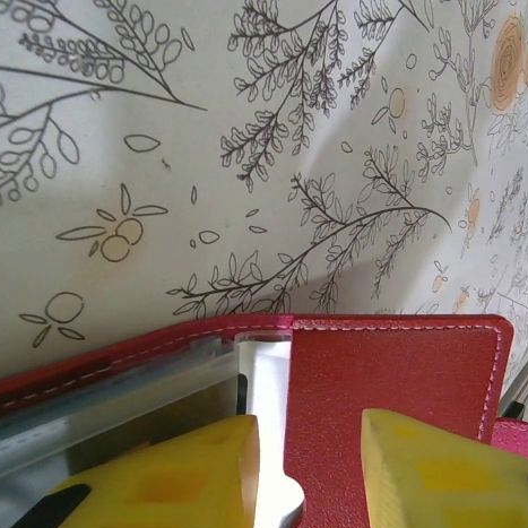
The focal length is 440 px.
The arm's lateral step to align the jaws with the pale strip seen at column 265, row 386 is 1 centimetre left.
